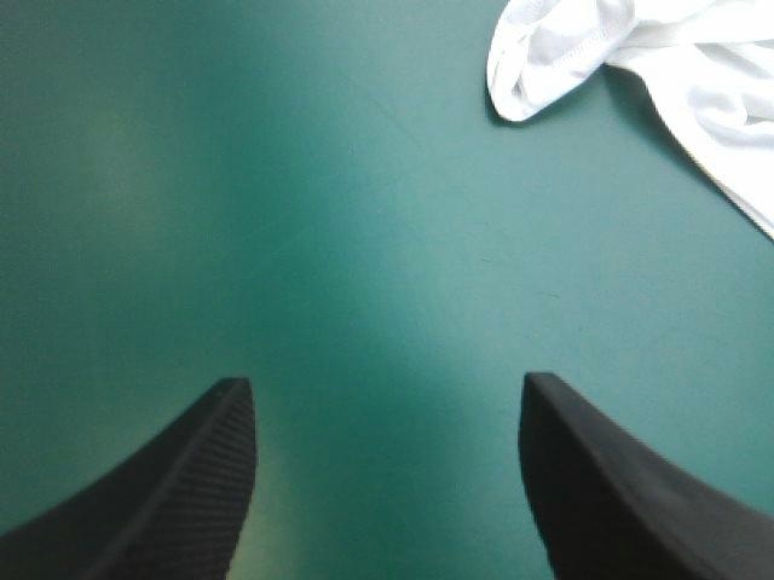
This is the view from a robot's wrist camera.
- What forward distance along the approach axis separates the fingertips from the cloth near 699,53?
A. 0.176 meters
B. 0.282 meters
- B
- what in-plane offset gets the end effector aligned with the cloth near 699,53 in the wrist cam view
A. 0.192 meters left, 0.060 meters down
B. 0.192 meters right, 0.060 meters down
C. 0.192 meters right, 0.060 meters up
D. 0.192 meters left, 0.060 meters up
- C
